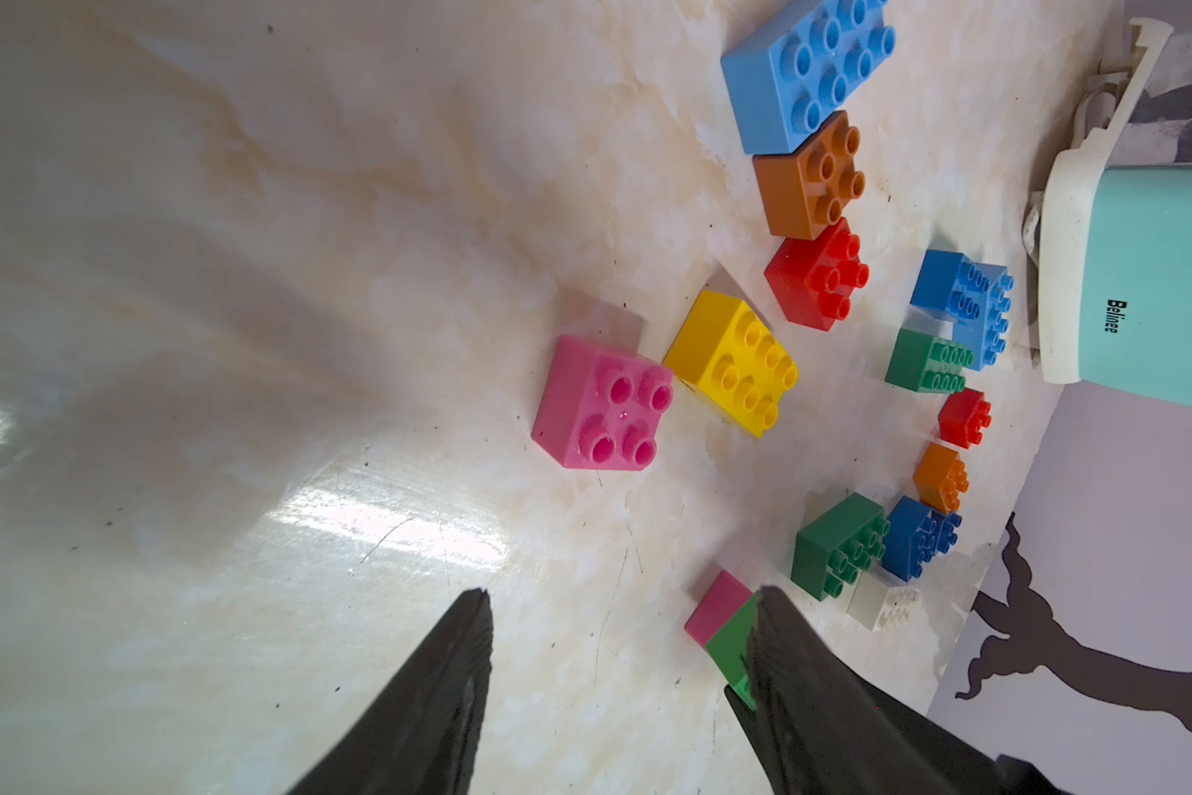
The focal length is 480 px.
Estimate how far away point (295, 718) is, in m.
0.119
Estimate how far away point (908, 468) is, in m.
0.350
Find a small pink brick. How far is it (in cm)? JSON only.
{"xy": [608, 392], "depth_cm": 12.5}
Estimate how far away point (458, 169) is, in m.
0.111
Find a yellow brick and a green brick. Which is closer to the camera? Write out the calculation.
Yellow brick: pixel (728, 356), depth: about 16.0 cm
Green brick: pixel (837, 548), depth: about 25.7 cm
Compare the depths: 16.0 < 25.7
Answer: yellow brick
